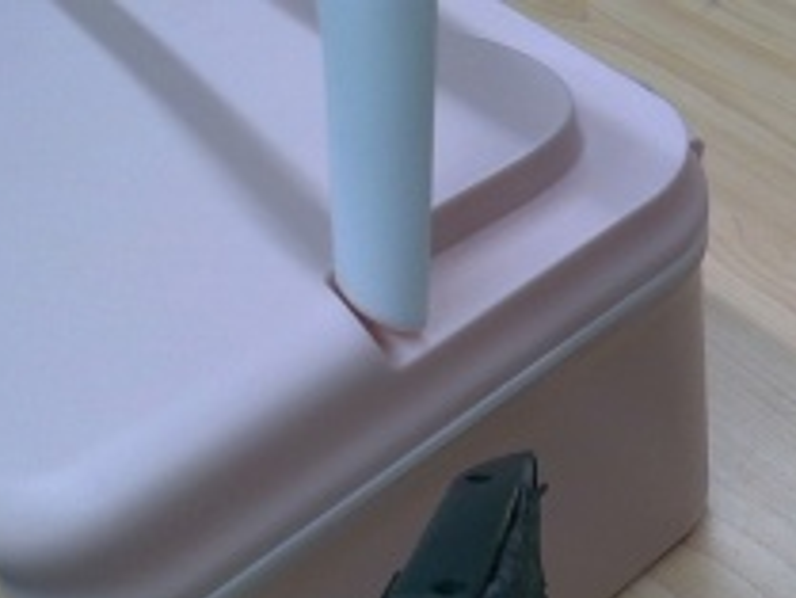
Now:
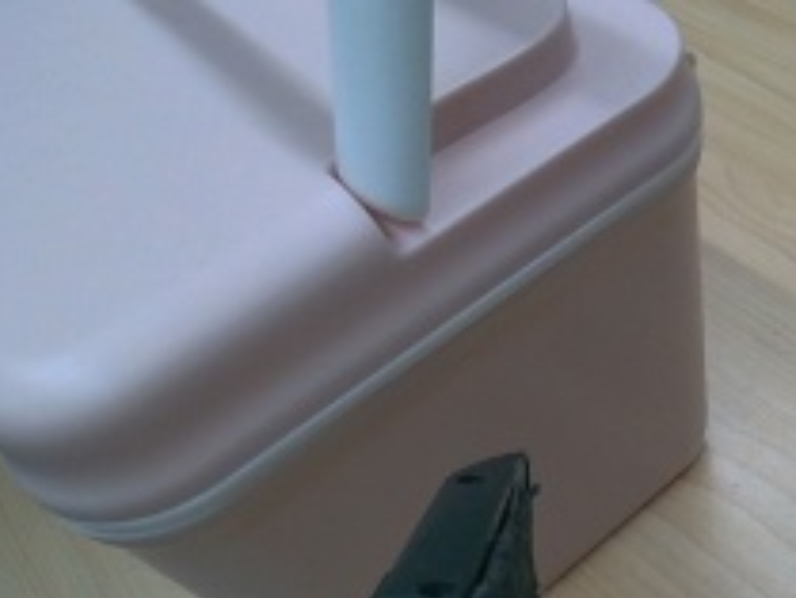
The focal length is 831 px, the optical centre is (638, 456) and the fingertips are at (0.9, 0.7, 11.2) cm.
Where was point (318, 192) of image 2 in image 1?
[314, 304]
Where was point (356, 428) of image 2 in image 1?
[351, 533]
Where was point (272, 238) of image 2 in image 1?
[267, 352]
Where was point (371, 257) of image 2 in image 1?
[367, 370]
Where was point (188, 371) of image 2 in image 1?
[182, 488]
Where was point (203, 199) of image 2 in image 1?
[199, 307]
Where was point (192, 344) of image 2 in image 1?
[186, 462]
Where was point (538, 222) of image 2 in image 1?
[538, 327]
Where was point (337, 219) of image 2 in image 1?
[333, 332]
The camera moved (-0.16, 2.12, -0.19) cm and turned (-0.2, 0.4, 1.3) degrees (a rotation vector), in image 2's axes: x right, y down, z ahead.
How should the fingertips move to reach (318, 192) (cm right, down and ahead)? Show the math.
Same point in image 1: (314, 304)
Lens distortion: small
Without the rotation = (314, 304) rotated by (0.2, -0.4, -1.3) degrees = (304, 308)
Shift in y = 308 - 192 = 116 px
Pixels from centre = 308 - 456 = -148 px
Depth = (focal length * move down - pixels from centre * move ahead) / shift = (831 * 2.12 - (-148) * (-0.19)) / 116 = (1761.72 - 28.12) / 116 = 1733.6 / 116 = 14.9 cm
Right of the camera = (x - centre x) * depth / focal length = (318 - 638) * 14.9 / 831 = -5.7 cm
Down from the camera = (y - centre y) * depth / focal length = (192 - 456) * 14.9 / 831 = -4.7 cm
From the fingertips = (right, down, depth) - fingertips = (-5.7, -4.7, 14.9) - (0.9, 0.7, 11.2) = (-6.6, -5.4, 3.7) cm
Would the fingertips close on that exact spot? no
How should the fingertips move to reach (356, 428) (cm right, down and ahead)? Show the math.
Same point in image 1: (351, 533)
Lens distortion: small
Without the rotation = (351, 533) rotated by (0.2, -0.4, -1.3) degrees = (346, 537)
Shift in y = 537 - 428 = 109 px
Pixels from centre = 537 - 456 = 81 px
Depth = (focal length * move down - pixels from centre * move ahead) / shift = (831 * 2.12 - 81 * (-0.19)) / 109 = (1761.72 - (-15.39)) / 109 = 1777.11 / 109 = 16.3 cm
Right of the camera = (x - centre x) * depth / focal length = (356 - 638) * 16.3 / 831 = -5.5 cm
Down from the camera = (y - centre y) * depth / focal length = (428 - 456) * 16.3 / 831 = -0.5 cm
From the fingertips = (right, down, depth) - fingertips = (-5.5, -0.5, 16.3) - (0.9, 0.7, 11.2) = (-6.4, -1.2, 5.1) cm
Would the fingertips close on that exact spot? no
